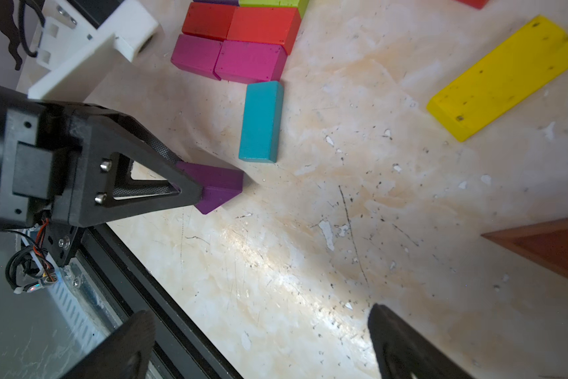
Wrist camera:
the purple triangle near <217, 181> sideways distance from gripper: left 1.5 inches
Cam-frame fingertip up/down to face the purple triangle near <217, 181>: up
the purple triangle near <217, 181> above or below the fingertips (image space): above
